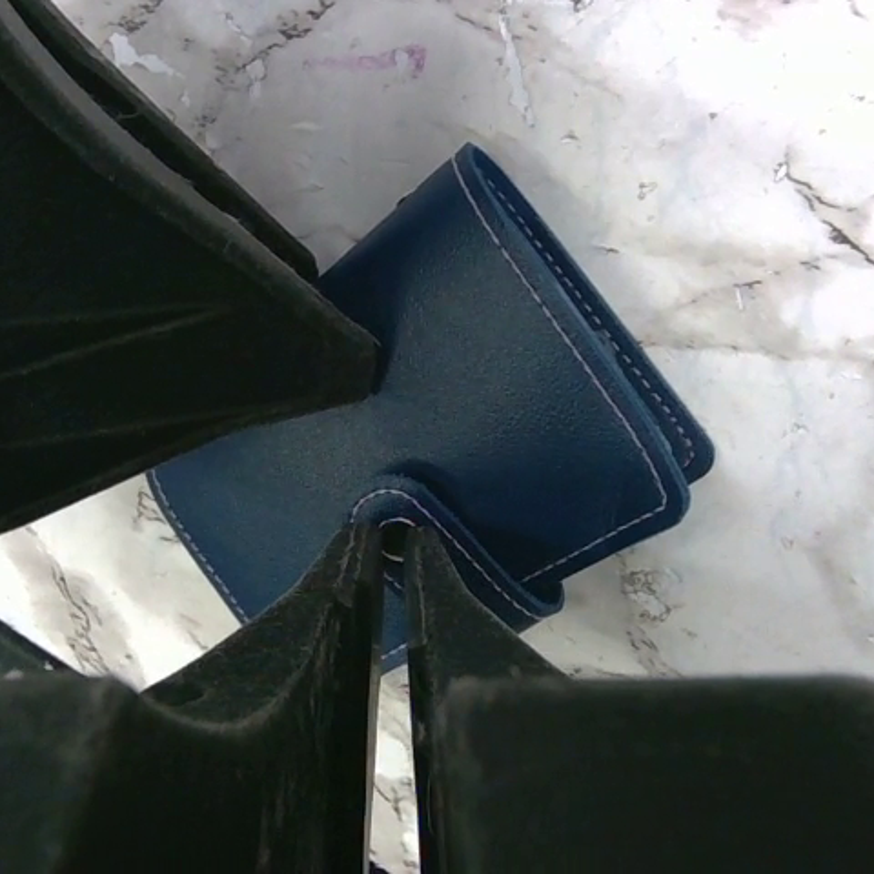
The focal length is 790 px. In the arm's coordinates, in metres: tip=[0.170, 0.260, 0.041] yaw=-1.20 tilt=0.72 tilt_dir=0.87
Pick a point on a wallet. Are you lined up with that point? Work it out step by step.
Wallet: at (525, 445)
Where the gripper would land if it went straight down: (448, 495)
Offset right in the picture: about 0.023 m
Offset up in the picture: about 0.019 m
Picture right, in the arm's axes = (cos(yaw), sin(yaw)) = (cos(-1.20), sin(-1.20)) = (0.362, -0.932)
Picture up, in the arm's axes = (-sin(yaw), cos(yaw)) = (0.932, 0.362)
Move = offset right * picture right + offset up * picture up = 0.023 * (0.362, -0.932) + 0.019 * (0.932, 0.362) = (0.026, -0.015) m
Target = tip + move = (0.170, 0.260) + (0.026, -0.015) = (0.196, 0.245) m
Distance to move = sqrt(0.026^2 + (-0.015)^2) = 0.030 m
Lined up (within 0.02 m)? 0.030 >= 0.02, so no
